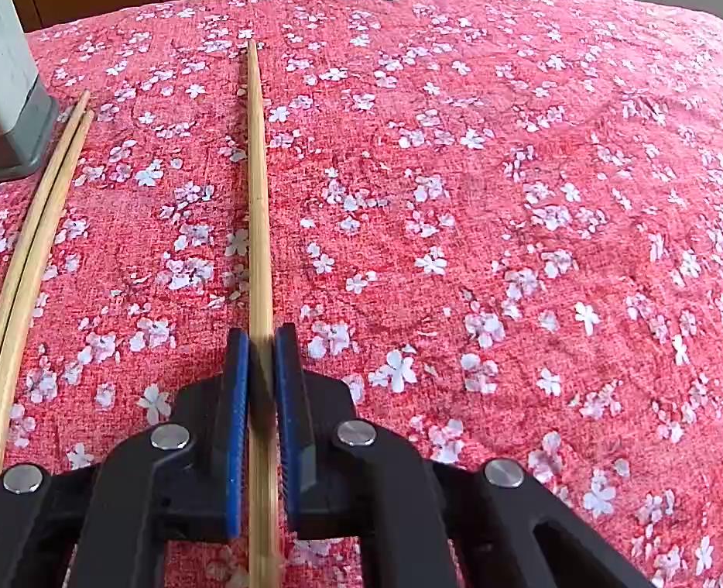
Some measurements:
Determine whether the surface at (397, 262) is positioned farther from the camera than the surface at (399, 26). No
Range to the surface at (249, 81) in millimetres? Approx. 197 mm
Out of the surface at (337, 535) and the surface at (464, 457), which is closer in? The surface at (337, 535)
